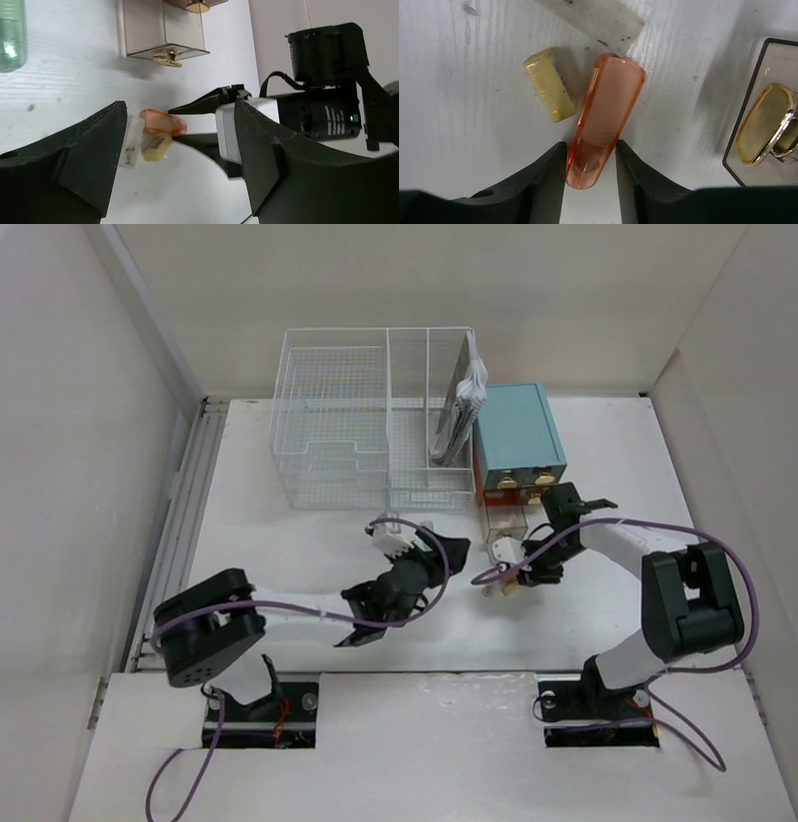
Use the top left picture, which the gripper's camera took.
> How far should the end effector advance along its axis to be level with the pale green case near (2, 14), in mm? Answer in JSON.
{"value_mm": 74}
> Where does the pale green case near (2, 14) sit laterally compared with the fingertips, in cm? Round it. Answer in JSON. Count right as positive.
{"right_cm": -13}
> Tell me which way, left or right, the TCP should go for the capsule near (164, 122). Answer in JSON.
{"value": "left"}
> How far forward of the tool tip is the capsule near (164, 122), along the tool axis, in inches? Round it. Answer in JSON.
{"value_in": 3}
